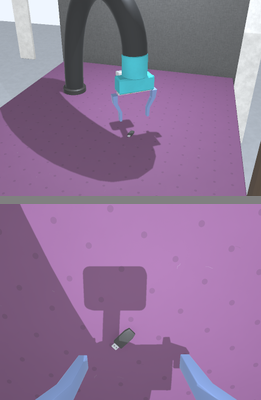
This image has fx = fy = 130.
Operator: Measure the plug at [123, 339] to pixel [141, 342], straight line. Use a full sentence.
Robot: Measured point to point, the plug at [123, 339] and pixel [141, 342] are 26 mm apart.
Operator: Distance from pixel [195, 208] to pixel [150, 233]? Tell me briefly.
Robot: Straight-line distance, pixel [150, 233] to pixel [195, 208]: 51 mm.
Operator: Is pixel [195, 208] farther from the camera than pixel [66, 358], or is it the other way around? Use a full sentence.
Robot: Between pixel [195, 208] and pixel [66, 358], the object deeper in the scene is pixel [66, 358].
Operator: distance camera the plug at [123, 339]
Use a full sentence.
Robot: From the viewpoint of this photo, the plug at [123, 339] is 160 mm away.
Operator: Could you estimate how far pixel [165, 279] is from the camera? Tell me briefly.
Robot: The distance from the camera to pixel [165, 279] is 149 mm.
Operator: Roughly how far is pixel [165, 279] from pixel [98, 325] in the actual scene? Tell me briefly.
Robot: The distance of pixel [165, 279] from pixel [98, 325] is about 97 mm.
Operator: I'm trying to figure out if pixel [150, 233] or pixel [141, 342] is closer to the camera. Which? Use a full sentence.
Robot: Of pixel [150, 233] and pixel [141, 342], the one in front from the camera's view is pixel [150, 233].
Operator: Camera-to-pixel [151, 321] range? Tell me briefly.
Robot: The image puts pixel [151, 321] at a depth of 160 mm.
